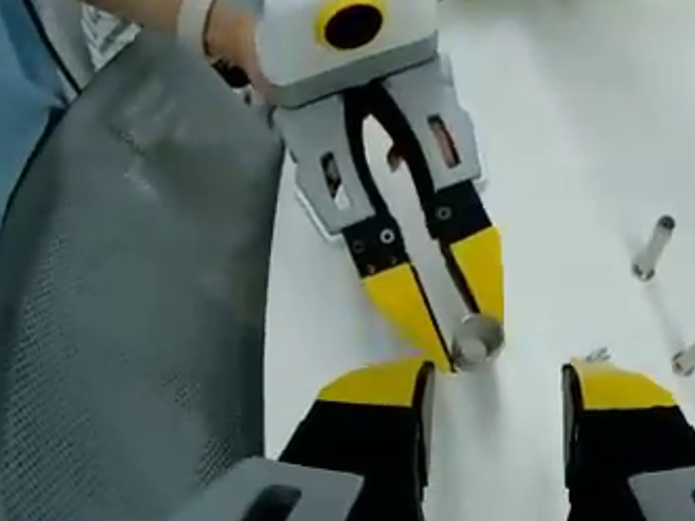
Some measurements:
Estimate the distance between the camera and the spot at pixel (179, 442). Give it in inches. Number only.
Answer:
10.5
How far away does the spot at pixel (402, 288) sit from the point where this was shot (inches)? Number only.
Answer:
7.2
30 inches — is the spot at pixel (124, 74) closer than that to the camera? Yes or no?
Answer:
Yes
